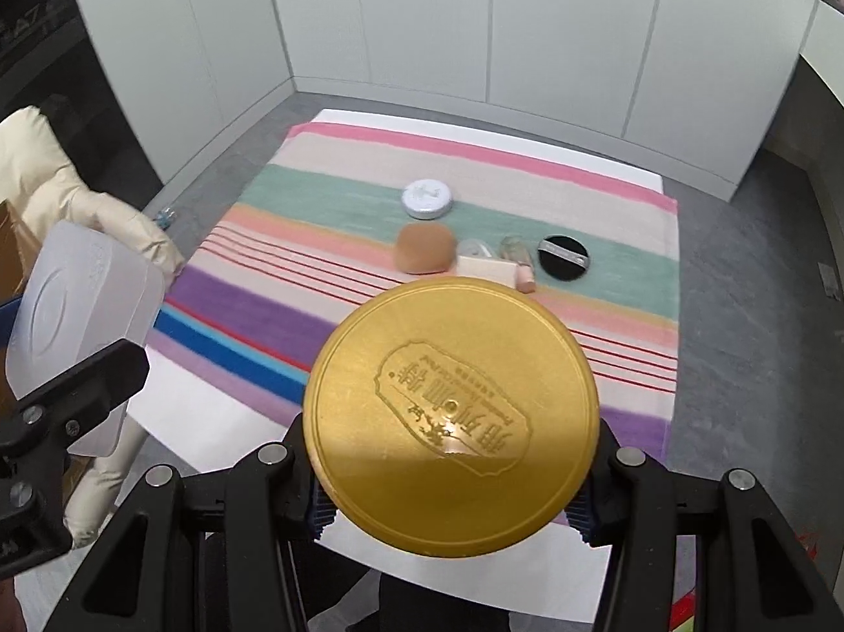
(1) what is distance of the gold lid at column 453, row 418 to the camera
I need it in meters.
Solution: Roughly 0.072 meters.
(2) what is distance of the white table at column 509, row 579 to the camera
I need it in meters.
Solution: Roughly 0.244 meters.
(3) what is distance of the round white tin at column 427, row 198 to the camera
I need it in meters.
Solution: Roughly 0.453 meters.
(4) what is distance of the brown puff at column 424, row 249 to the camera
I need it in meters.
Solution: Roughly 0.412 meters.
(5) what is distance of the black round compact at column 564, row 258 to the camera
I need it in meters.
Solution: Roughly 0.402 meters.
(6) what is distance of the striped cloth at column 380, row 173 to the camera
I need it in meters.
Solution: Roughly 0.507 meters.
